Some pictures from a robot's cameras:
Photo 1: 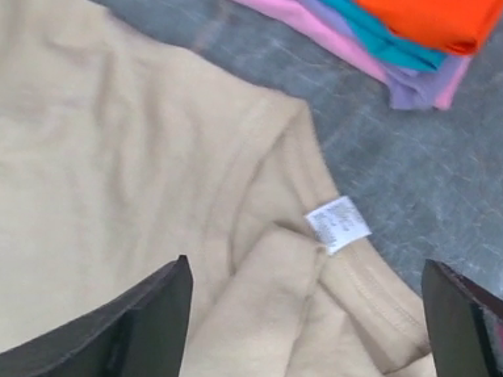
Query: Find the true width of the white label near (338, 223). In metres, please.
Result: approx. 0.03 m
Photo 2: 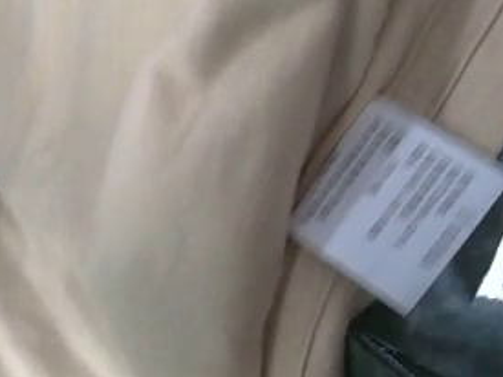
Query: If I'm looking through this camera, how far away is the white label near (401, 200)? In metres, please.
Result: approx. 0.13 m
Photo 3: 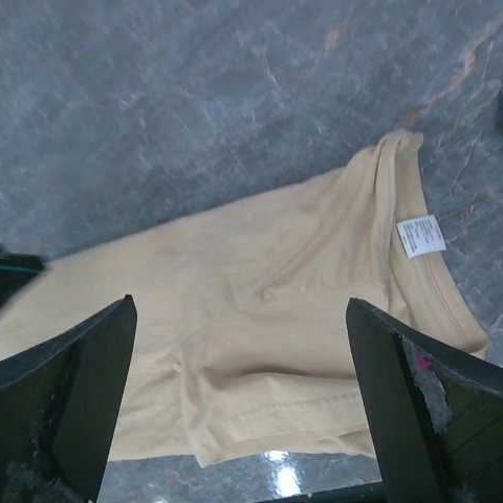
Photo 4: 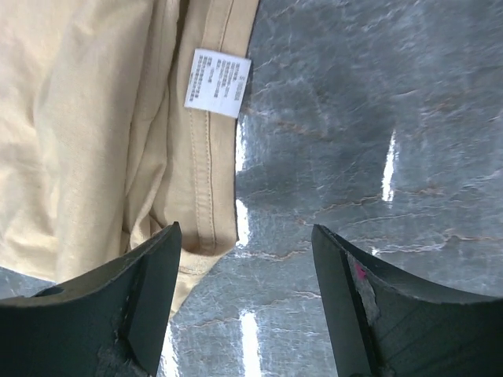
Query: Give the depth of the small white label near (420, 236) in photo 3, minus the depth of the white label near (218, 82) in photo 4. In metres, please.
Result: 0.16 m
